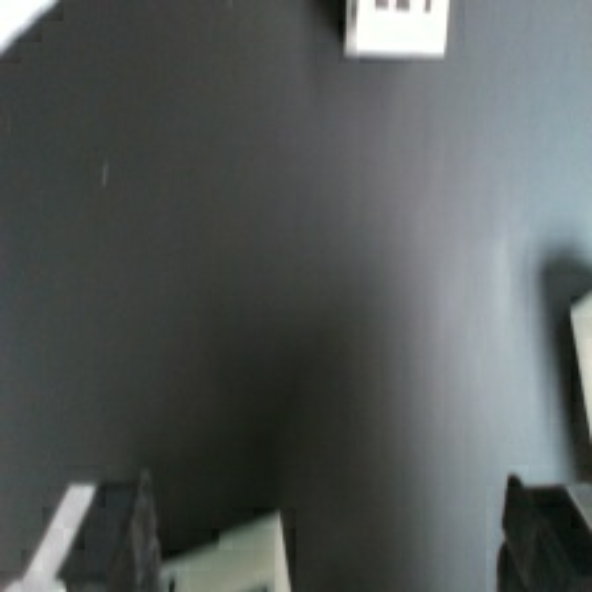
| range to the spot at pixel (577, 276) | 19.2 centimeters |
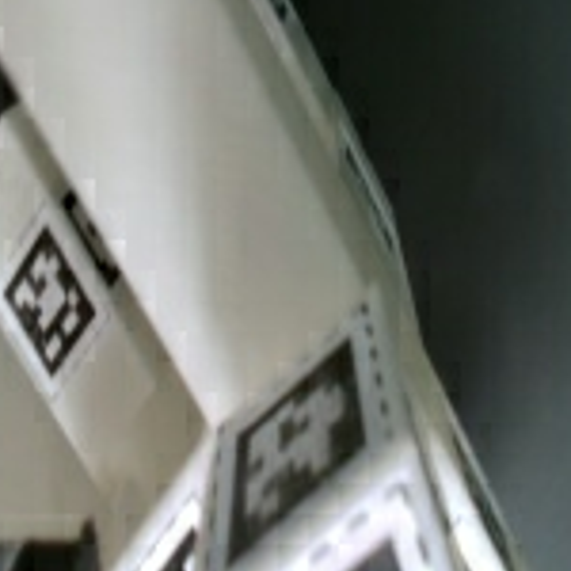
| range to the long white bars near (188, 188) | 9.7 centimeters |
